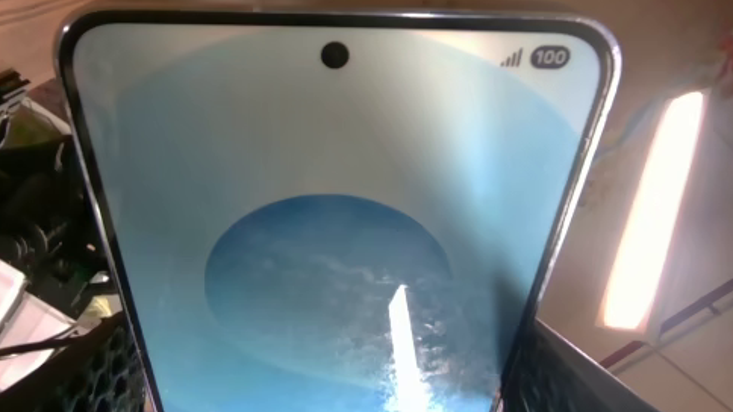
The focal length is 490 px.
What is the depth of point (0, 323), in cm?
47.7
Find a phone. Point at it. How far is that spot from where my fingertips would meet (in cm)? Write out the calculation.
Where the fingertips would meet: pixel (321, 338), depth ≈ 9.5 cm
Phone: pixel (336, 141), depth ≈ 6.5 cm
Forward = object depth − fingertip depth = 6.5 − 9.5 = -3.0 cm
Right of the fingertips ≈ 0.2 cm
Down from the fingertips ≈ -3.7 cm
Distance = √(forward² + right² + down²) = √((-3.0)² + 0.2² + (-3.7)²) = 4.8 cm
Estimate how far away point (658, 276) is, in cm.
186.4
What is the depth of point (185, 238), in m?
0.074
